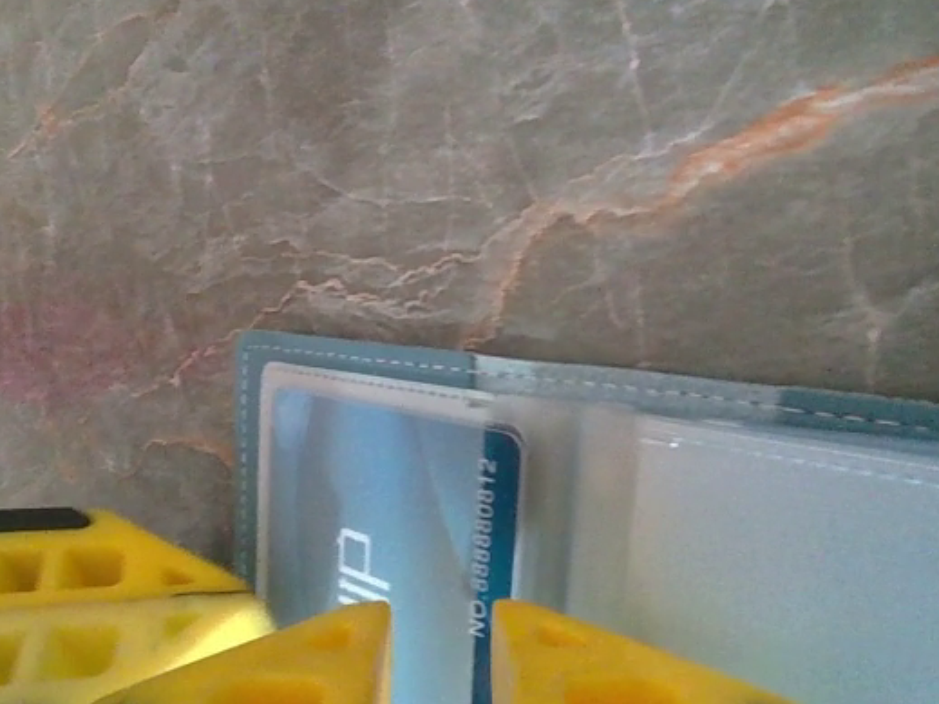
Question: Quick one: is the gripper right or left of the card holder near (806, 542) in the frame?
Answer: left

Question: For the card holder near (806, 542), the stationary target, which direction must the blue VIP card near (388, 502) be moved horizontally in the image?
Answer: right

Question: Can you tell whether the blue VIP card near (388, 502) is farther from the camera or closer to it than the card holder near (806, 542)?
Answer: farther

